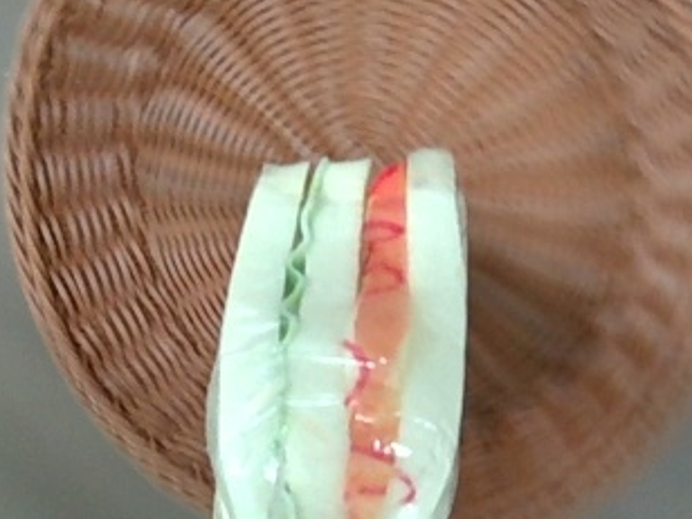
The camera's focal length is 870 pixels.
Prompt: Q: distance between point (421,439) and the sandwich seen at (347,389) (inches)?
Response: 0.7

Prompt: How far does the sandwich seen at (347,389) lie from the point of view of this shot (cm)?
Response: 16.3

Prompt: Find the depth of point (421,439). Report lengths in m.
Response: 0.159

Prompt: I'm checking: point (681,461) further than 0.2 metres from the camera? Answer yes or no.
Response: yes

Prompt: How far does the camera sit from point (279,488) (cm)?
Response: 15.3

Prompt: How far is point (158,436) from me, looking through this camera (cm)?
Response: 37.9

